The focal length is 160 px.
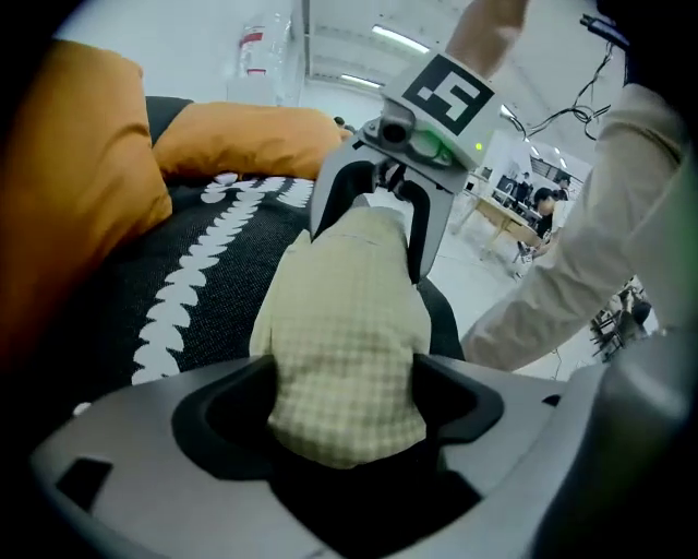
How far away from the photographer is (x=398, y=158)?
0.392 ft

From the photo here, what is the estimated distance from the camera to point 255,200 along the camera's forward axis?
21.7 centimetres

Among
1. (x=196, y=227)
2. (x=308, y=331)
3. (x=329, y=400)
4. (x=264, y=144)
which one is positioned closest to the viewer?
(x=329, y=400)

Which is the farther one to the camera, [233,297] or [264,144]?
[264,144]

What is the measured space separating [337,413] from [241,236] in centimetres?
18.6

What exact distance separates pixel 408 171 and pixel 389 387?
16.5cm

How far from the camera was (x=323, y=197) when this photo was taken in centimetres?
13.0

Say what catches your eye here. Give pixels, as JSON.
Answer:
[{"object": "shorts", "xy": [349, 318]}]

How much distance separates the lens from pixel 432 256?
0.400 feet

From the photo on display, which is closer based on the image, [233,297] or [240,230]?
[233,297]

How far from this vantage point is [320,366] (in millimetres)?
93

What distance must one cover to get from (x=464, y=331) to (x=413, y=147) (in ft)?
3.033

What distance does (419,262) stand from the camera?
0.122 m

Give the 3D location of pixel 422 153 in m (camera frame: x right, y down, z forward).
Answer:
(0.062, -0.102, 0.109)

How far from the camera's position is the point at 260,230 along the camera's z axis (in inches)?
6.84

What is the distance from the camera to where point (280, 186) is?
29.8cm

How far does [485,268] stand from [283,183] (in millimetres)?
1643

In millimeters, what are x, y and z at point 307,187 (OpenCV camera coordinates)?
(-87, -195, 321)
